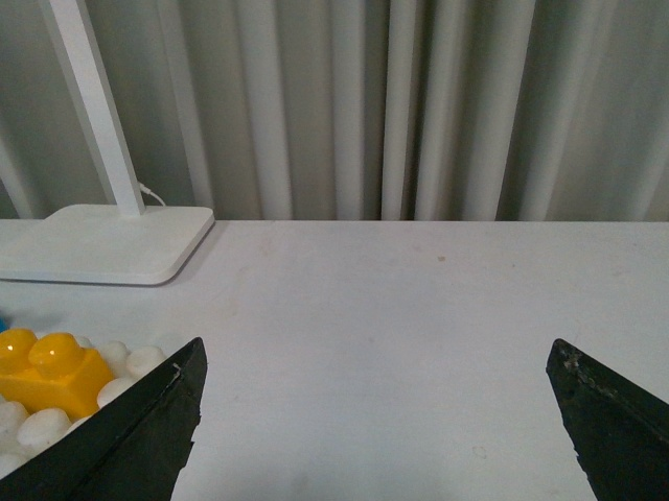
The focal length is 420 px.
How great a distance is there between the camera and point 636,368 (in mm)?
315

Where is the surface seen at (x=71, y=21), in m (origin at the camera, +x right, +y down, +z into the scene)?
(-0.258, -0.230, 0.404)

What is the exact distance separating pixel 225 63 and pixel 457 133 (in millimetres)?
301

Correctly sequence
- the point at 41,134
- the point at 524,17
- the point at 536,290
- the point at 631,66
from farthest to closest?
the point at 41,134
the point at 631,66
the point at 524,17
the point at 536,290

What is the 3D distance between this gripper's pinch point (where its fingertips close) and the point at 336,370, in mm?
229

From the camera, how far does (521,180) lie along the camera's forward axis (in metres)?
0.562

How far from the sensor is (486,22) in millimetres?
461

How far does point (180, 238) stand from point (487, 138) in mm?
382

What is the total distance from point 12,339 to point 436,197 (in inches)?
18.38

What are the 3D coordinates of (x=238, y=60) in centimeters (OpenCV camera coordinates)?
(-11.6, -23.7, 50.1)

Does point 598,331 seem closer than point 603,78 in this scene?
Yes

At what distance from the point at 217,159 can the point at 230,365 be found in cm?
33.8

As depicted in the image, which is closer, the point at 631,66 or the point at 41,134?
the point at 631,66

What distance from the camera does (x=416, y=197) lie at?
564mm

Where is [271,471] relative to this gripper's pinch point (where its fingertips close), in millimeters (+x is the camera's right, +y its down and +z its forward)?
(-47, 109, 151)

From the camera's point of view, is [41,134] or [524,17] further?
[41,134]

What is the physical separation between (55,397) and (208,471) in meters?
0.104

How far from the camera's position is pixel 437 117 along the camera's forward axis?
1.630 feet

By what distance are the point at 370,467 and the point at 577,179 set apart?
1.614ft

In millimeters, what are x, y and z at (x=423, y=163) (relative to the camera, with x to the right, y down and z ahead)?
(114, -118, 533)

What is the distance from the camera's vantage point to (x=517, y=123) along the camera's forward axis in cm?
53.4

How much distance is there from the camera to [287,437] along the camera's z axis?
0.271m

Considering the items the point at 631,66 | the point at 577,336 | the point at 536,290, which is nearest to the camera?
the point at 577,336

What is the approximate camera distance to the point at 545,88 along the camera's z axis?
49.6 cm

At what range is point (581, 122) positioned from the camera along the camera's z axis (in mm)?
517

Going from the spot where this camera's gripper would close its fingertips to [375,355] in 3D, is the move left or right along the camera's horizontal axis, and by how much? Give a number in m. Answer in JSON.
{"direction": "right", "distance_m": 0.025}

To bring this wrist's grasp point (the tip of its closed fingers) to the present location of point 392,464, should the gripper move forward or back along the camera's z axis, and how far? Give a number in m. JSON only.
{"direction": "forward", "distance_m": 0.153}
